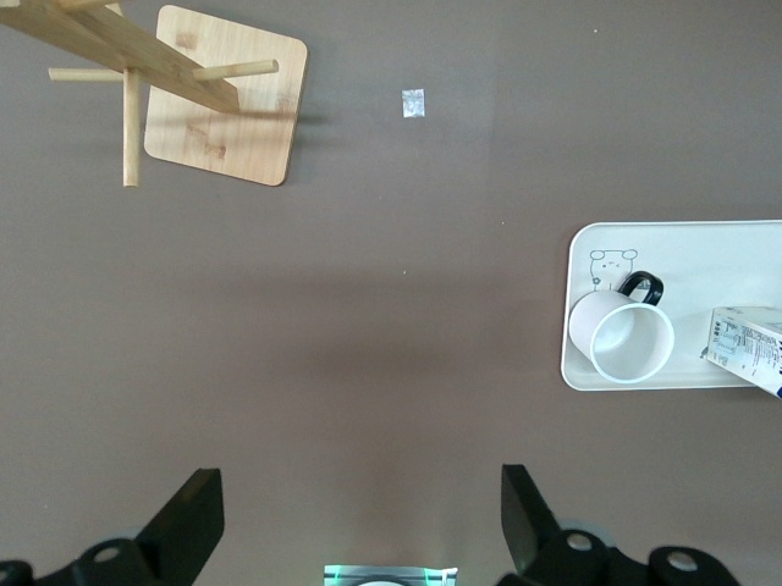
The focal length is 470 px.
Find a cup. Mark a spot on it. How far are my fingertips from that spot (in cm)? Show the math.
Where the fingertips would meet: pixel (365, 477), depth ≈ 16.4 cm
Cup: pixel (623, 335), depth ≈ 60.9 cm
Forward = object depth - fingertip depth = 60.9 - 16.4 = 44.5 cm
Right of the fingertips ≈ 30.6 cm
Down from the fingertips ≈ -1.5 cm
Straight-line distance = √(forward² + right² + down²) = √(44.5² + 30.6² + (-1.5)²) = 54.0 cm
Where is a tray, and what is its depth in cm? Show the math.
Location: (712, 265)
Edges: (671, 222), (671, 387)
Apparent size = 387 - 222 = 165 px
Actual size ≈ 22.0 cm
Depth = focal length × actual size / apparent size = 470 × 22.0 / 165 = 62.7 cm
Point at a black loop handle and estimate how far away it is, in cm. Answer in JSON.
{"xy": [637, 277], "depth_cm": 56.4}
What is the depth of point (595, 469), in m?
0.657
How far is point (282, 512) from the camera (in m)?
0.666
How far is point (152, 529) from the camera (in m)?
0.116
